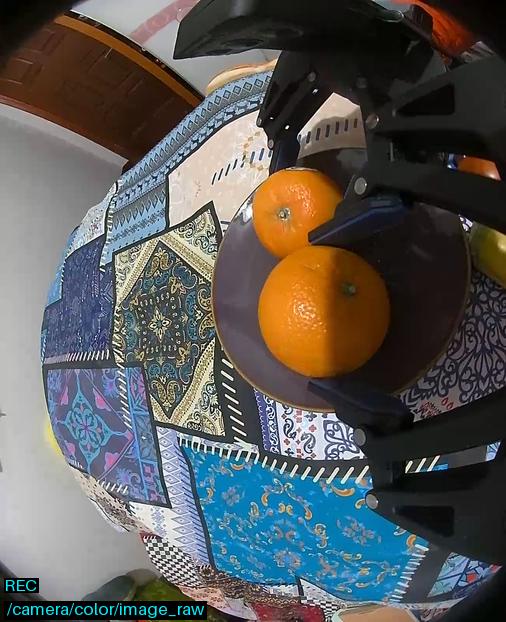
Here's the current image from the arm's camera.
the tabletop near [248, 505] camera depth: 17.0 cm
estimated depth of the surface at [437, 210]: 10.4 cm
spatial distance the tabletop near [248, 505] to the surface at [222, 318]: 18.1 cm
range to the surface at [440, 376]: 10.6 cm
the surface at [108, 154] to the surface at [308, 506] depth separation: 136.0 cm
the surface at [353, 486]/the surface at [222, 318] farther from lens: the surface at [222, 318]
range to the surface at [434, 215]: 10.6 cm
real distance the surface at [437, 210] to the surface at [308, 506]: 22.5 cm
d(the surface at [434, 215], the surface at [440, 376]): 9.9 cm
